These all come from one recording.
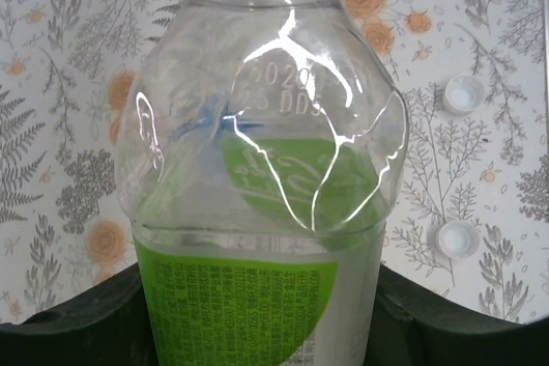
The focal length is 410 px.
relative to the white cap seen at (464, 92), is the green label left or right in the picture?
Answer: Left.
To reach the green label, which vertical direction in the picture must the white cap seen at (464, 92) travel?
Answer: Down.
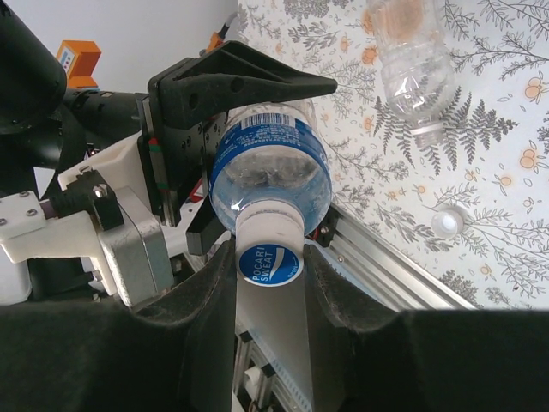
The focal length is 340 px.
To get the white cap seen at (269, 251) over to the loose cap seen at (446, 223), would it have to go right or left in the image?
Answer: Right.
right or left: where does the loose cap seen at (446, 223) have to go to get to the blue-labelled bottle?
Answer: Left.
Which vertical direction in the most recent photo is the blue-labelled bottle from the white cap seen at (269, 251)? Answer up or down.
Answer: Up.
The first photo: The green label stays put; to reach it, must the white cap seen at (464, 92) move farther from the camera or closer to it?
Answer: Closer.
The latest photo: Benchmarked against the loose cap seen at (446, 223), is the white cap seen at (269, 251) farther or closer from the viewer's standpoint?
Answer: Closer.
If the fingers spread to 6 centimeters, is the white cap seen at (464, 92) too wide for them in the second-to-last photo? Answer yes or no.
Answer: No.
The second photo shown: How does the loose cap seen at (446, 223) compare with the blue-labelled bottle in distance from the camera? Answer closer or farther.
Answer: Farther.
